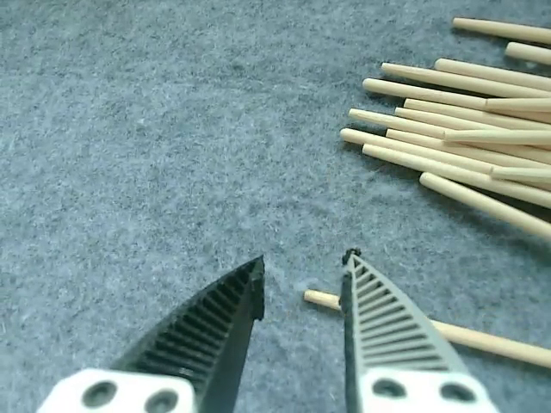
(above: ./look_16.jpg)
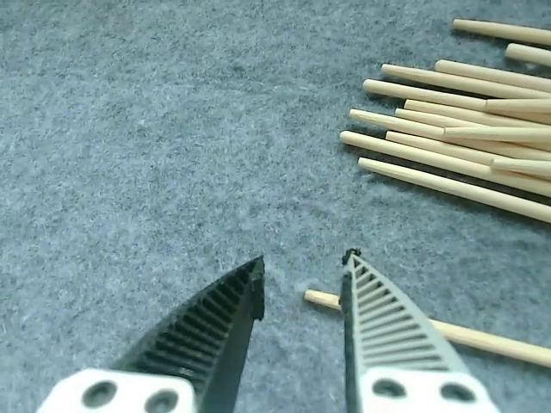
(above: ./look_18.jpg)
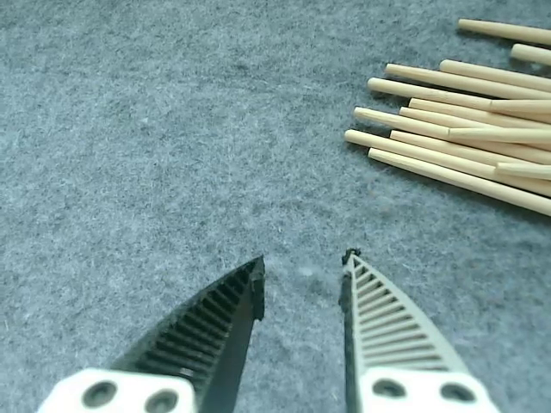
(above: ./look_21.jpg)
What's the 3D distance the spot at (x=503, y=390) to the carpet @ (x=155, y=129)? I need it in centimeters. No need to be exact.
Approximately 19 centimeters
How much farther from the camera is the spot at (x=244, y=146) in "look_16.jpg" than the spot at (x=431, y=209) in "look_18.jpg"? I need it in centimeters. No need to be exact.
3 centimeters
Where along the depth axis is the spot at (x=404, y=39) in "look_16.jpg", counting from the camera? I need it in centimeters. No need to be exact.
Approximately 19 centimeters
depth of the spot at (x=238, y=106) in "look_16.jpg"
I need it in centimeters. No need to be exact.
Approximately 20 centimeters
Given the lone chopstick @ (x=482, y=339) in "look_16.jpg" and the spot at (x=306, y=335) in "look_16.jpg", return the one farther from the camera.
The spot at (x=306, y=335) in "look_16.jpg"
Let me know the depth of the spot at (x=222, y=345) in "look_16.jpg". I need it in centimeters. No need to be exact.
Approximately 9 centimeters
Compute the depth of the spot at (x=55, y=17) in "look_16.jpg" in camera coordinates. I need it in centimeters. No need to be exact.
Approximately 27 centimeters
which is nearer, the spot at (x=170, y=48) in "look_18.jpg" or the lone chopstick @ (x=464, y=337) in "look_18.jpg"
The lone chopstick @ (x=464, y=337) in "look_18.jpg"
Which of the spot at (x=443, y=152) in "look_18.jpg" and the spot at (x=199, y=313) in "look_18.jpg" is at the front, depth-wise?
The spot at (x=199, y=313) in "look_18.jpg"
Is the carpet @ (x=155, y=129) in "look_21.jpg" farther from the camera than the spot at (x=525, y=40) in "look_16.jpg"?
Yes
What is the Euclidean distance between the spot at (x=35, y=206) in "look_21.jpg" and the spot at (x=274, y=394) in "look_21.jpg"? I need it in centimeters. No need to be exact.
Approximately 16 centimeters
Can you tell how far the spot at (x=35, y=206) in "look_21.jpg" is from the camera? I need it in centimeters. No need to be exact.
Approximately 21 centimeters
